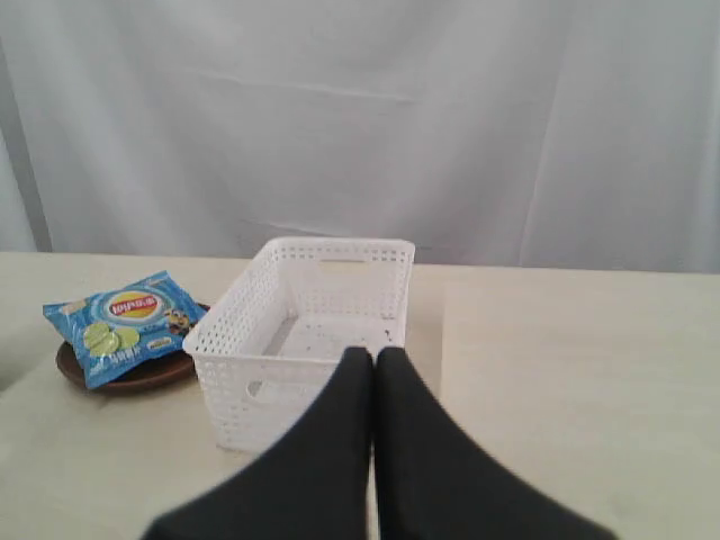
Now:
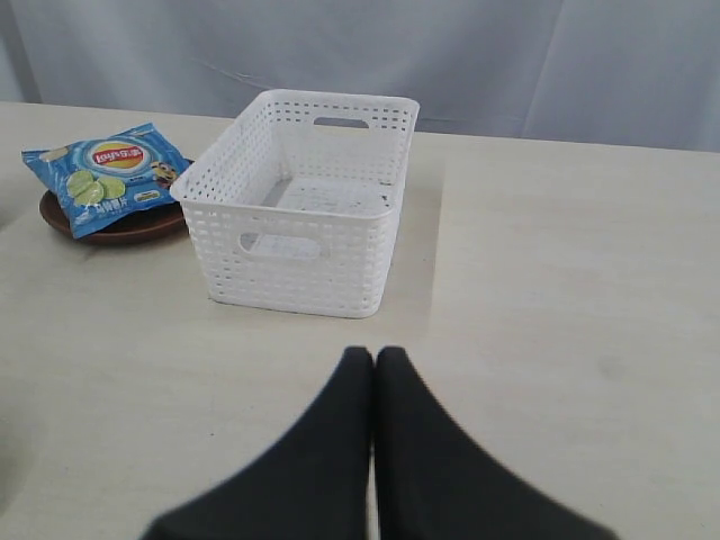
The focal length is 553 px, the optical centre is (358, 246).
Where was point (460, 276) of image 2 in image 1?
[466, 412]
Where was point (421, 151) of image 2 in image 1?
[420, 284]
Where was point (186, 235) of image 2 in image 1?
[196, 382]
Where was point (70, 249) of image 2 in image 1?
[83, 399]
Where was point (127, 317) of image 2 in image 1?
[136, 471]
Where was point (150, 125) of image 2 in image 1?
[164, 273]
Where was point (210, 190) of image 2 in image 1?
[221, 338]
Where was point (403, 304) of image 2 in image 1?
hidden
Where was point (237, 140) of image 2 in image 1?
[246, 286]
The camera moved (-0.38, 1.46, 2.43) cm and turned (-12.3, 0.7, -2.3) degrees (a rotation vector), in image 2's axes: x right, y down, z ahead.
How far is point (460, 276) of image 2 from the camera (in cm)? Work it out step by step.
In image 1: (466, 412)
Lens distortion: small
Corrected for the turn = (466, 412) rotated by (12.3, -0.7, 2.3) degrees = (451, 292)
Shift in y = 292 − 276 = 16 px
Pixels from centre = 292 − 246 = 46 px
Depth = (focal length × move down − pixels from centre × move ahead) ÷ shift = (553 × 1.46 − 46 × 2.43) ÷ 16 = (807.38 − 111.78) ÷ 16 = 695.6 ÷ 16 = 43.5 cm
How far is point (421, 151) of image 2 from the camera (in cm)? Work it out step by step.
In image 1: (420, 284)
Lens distortion: small
Corrected for the turn = (420, 284) rotated by (12.3, -0.7, 2.3) degrees = (414, 167)
Shift in y = 167 − 151 = 16 px
Pixels from centre = 167 − 246 = -79 px
Depth = (focal length × move down − pixels from centre × move ahead) ÷ shift = (553 × 1.46 − (-79) × 2.43) ÷ 16 = (807.38 − (-191.97)) ÷ 16 = 999.35 ÷ 16 = 62.5 cm
